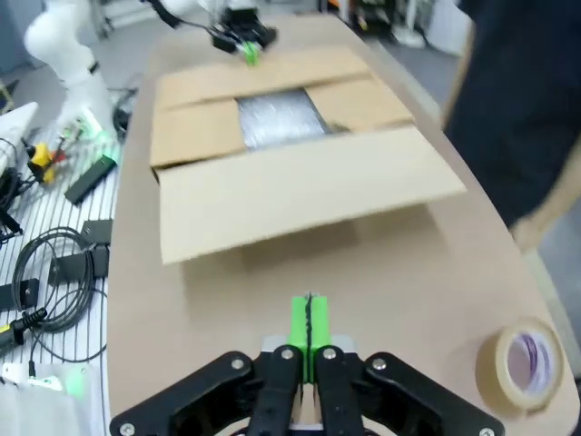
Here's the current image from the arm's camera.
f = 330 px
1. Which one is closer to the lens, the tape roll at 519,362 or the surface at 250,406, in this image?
the surface at 250,406
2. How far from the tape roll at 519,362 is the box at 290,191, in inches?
roughly 14.4 inches
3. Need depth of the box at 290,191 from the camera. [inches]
roughly 13.3 inches
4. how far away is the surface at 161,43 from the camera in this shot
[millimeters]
roughly 809 millimeters
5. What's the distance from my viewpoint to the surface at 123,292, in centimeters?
roughly 38.5 centimeters
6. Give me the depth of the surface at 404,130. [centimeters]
roughly 40.2 centimeters
